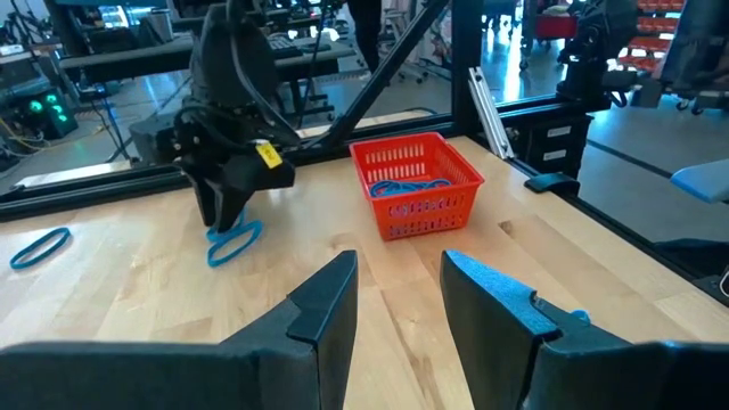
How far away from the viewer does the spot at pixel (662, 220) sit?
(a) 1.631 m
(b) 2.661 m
a

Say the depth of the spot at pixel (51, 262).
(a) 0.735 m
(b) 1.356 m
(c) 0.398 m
c

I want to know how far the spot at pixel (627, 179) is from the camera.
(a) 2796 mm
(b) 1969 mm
b

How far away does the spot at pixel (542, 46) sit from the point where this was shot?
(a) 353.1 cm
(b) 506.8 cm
a

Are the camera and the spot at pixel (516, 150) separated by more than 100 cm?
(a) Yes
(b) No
b

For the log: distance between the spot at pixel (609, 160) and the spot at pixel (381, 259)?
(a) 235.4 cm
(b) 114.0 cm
a

